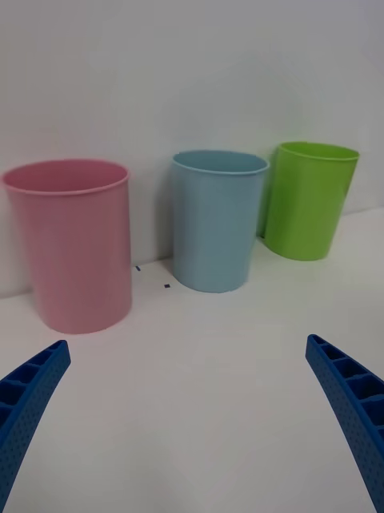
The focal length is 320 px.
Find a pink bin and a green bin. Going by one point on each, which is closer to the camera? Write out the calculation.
Pink bin: at (75, 232), depth ≈ 39.2 cm
Green bin: at (308, 193), depth ≈ 61.5 cm
Compare the depths: 39.2 < 61.5
Closer to the camera: pink bin
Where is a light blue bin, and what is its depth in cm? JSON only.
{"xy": [215, 207], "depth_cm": 49.1}
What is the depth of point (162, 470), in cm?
31.2
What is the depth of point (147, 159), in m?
0.560
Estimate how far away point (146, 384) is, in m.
0.401
